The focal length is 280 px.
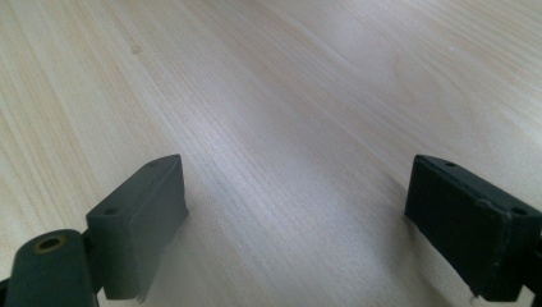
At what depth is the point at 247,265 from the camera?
96mm

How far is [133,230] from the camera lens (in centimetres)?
6.2

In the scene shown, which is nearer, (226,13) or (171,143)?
(171,143)

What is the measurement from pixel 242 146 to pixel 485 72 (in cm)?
12.4

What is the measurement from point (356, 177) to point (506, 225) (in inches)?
2.16

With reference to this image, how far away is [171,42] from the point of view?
0.146 m

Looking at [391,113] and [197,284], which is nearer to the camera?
[197,284]

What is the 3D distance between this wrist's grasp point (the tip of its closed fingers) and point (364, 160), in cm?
3.1

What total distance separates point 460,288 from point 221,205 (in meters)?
0.087

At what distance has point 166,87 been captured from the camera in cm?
13.2

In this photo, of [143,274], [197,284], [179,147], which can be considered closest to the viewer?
[143,274]

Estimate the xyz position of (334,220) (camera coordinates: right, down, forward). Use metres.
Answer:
(0.024, 0.025, 0.103)

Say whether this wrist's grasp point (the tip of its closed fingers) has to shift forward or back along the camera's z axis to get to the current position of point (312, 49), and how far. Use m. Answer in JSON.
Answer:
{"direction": "forward", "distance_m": 0.031}

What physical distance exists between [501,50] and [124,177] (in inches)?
7.47

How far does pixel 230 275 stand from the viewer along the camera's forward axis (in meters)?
0.094

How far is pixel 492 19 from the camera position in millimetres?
151

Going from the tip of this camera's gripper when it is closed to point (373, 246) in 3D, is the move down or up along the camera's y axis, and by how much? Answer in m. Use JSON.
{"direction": "down", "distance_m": 0.025}

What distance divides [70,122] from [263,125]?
0.283 ft

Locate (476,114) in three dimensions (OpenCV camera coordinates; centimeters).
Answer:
(9.3, -1.8, 12.3)

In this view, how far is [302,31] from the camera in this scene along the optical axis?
0.490ft

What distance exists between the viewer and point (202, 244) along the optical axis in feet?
0.324

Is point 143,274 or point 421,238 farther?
point 421,238

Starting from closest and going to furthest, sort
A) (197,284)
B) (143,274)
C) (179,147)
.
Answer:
1. (143,274)
2. (197,284)
3. (179,147)

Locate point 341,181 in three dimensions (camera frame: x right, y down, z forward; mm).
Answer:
(29, 11, 110)

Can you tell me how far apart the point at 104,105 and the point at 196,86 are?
0.141 ft

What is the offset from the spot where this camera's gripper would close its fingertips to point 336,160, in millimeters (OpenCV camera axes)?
(18, -6, 1)

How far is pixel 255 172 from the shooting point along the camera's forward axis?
0.112m
